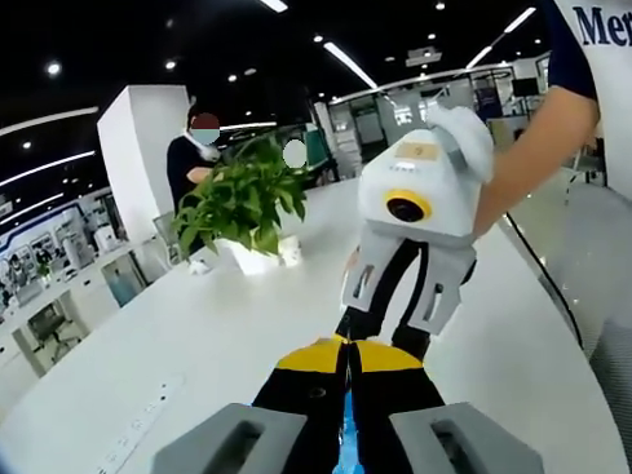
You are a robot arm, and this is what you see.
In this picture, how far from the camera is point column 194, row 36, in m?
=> About 2.279 metres
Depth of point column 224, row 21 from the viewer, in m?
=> About 2.201 metres
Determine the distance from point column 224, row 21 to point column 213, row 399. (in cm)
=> About 333.4 centimetres
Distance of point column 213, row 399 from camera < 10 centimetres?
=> No
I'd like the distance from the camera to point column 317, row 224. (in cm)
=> About 102.4 centimetres
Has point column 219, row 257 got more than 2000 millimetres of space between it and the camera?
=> No
